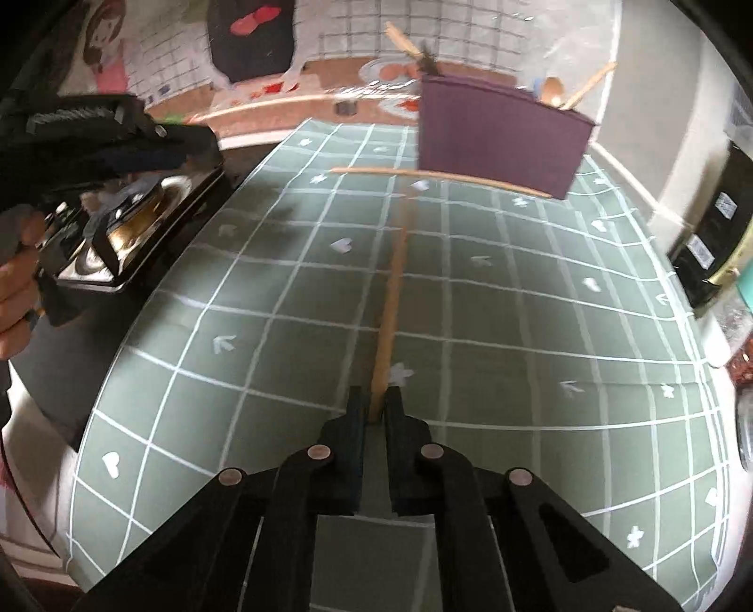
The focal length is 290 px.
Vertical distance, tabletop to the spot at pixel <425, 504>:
5.1 cm
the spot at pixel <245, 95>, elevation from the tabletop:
7.3 cm
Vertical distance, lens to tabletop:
13.2 cm
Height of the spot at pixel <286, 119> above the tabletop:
2.0 cm
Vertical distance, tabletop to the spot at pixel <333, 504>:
5.2 cm
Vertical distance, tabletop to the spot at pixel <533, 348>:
0.0 cm
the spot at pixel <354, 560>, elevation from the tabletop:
0.0 cm
